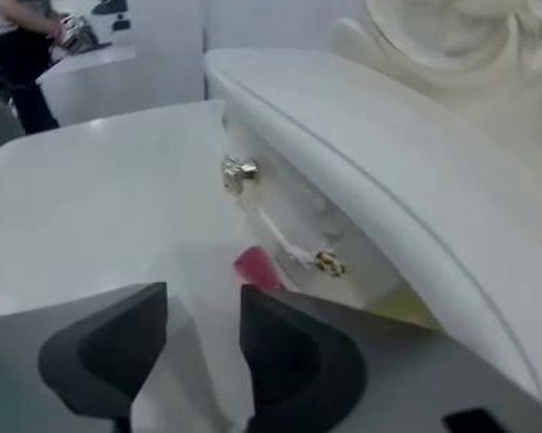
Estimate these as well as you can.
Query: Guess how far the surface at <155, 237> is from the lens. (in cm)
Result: 13.2 centimeters.
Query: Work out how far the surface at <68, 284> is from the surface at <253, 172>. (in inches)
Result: 5.3 inches.
